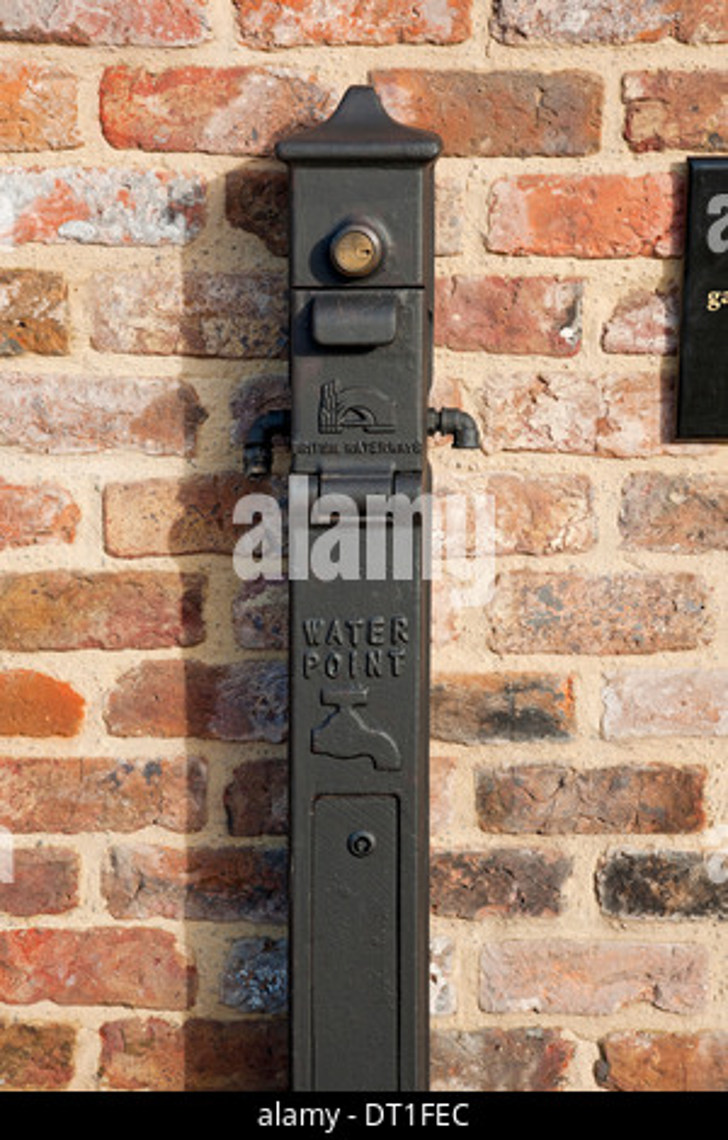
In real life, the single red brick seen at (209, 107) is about 0.21 m long.
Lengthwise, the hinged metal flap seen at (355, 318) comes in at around 0.07 m.
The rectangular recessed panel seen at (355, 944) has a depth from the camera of 1.51 m.
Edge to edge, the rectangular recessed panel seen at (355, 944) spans 0.07 m.
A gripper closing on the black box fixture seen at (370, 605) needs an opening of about 0.12 m.
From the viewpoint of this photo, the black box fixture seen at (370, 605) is 1.49 m away.
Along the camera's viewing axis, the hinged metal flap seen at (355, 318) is 1.45 m out.
